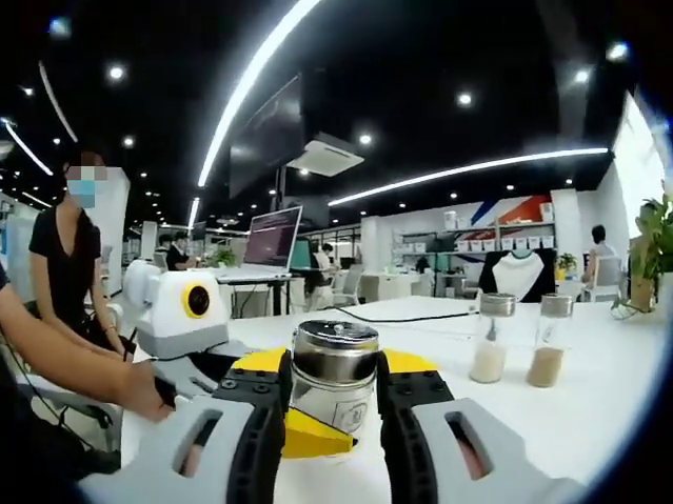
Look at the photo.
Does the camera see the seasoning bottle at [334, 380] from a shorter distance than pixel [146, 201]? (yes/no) Yes
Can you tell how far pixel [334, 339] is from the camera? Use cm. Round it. Roughly 10 cm
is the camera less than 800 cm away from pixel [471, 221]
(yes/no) Yes
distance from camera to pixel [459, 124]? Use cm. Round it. Roughly 243 cm
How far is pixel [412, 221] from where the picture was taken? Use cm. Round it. Roughly 537 cm
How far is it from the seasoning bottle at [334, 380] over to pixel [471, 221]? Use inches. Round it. Roughly 216 in
